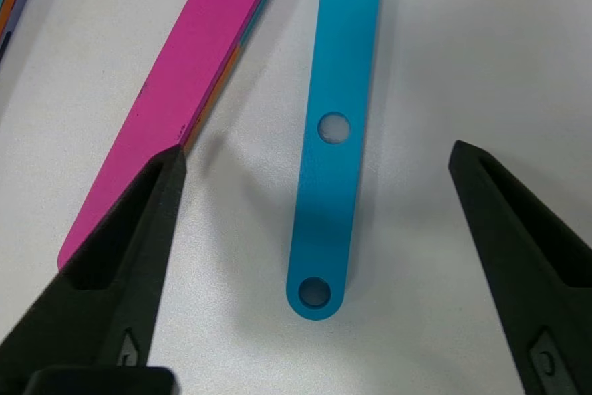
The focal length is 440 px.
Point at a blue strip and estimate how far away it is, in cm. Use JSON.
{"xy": [330, 166], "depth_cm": 13.2}
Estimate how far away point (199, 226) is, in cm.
14.4
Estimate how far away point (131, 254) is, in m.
0.086
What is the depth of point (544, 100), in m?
0.130
